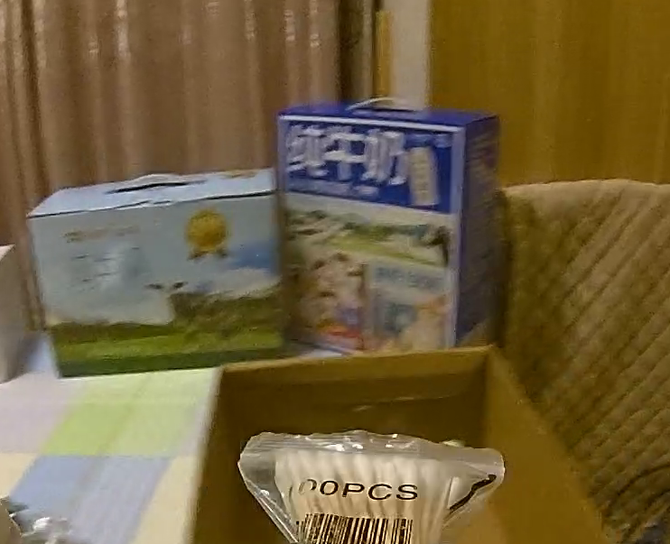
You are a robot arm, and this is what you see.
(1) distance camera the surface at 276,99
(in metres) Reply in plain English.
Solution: About 1.568 meters.
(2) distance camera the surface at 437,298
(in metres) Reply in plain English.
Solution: About 0.692 meters.
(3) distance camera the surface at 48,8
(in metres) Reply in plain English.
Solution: About 1.456 meters.
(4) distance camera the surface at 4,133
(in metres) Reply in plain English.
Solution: About 1.564 meters.
